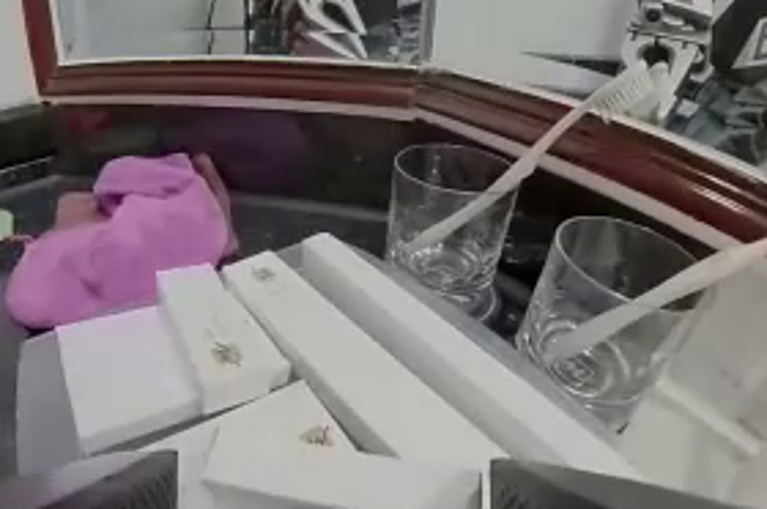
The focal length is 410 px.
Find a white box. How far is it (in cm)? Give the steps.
Pixel: (231, 357)
Edges: (176, 349), (249, 318)
Apparent size = sqrt((249 - 176)**2 + (349 - 318)**2) = 79 px
True size ~ 3.0 cm
Distance from the camera = focal length * true size / apparent size = 410 * 3.0 / 79 = 15.6 cm
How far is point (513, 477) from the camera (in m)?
0.080
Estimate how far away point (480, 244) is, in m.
0.242
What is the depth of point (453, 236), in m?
0.248
